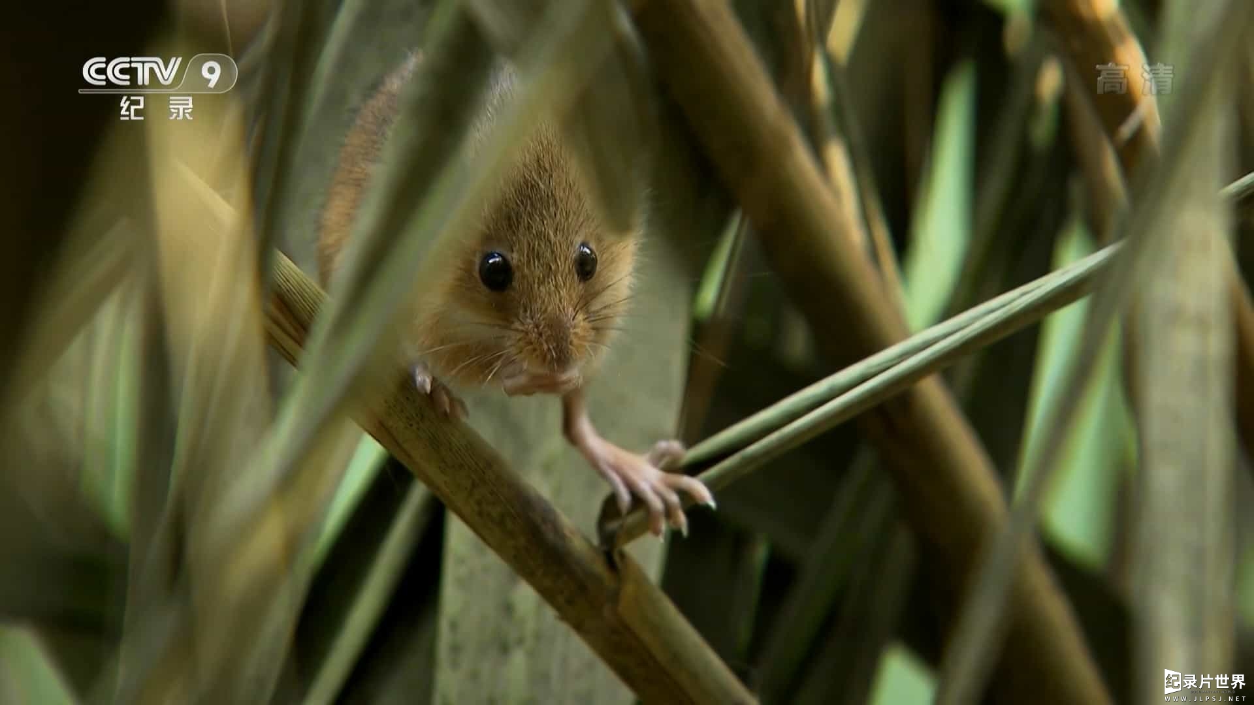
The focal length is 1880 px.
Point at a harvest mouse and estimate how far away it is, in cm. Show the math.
Pixel: (518, 292)
Edge pixels: (379, 89), (684, 529)
Size in pixels = sqrt((684 - 379)^2 + (529 - 89)^2) = 535 px
Actual size ≈ 4.3 cm
Depth = focal length * actual size / size in pixels = 1880 * 4.3 / 535 = 15.1 cm
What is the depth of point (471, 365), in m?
0.15
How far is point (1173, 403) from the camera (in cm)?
9.4
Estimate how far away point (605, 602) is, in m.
0.13
